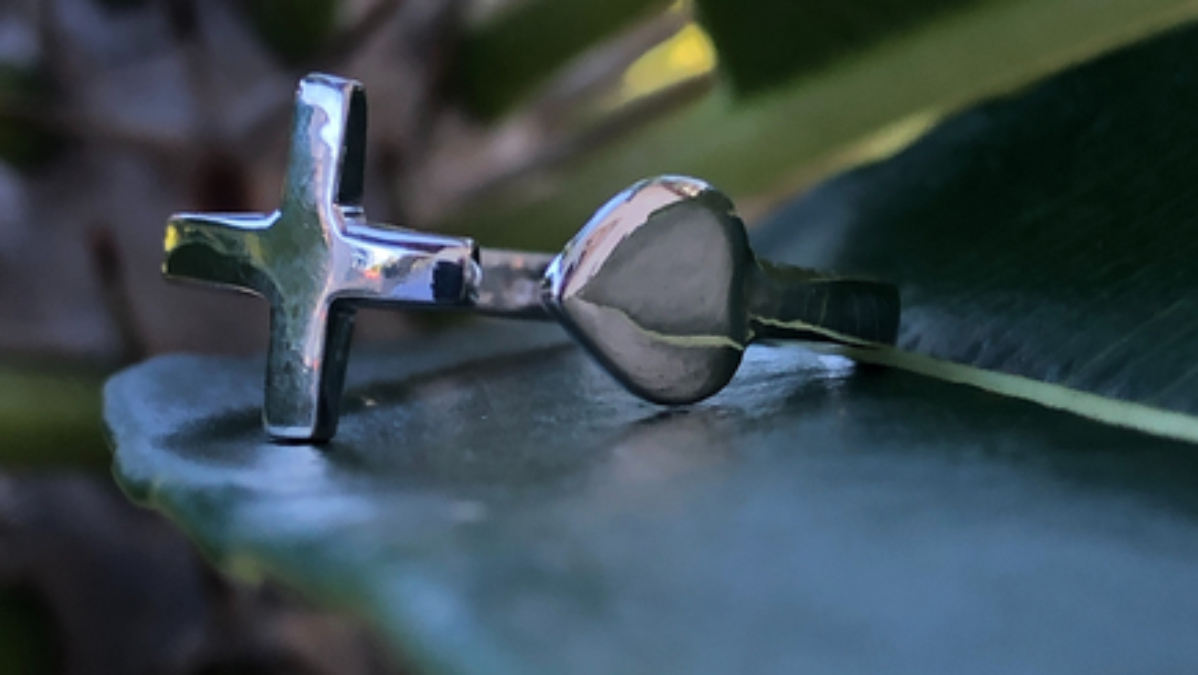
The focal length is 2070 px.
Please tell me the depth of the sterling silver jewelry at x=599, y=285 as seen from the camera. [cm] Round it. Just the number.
6
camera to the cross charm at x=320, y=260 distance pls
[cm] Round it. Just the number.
6
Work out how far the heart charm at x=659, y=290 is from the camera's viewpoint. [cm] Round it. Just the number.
6
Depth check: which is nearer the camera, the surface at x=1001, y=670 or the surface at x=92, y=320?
surface at x=1001, y=670
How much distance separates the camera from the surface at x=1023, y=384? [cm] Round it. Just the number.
6
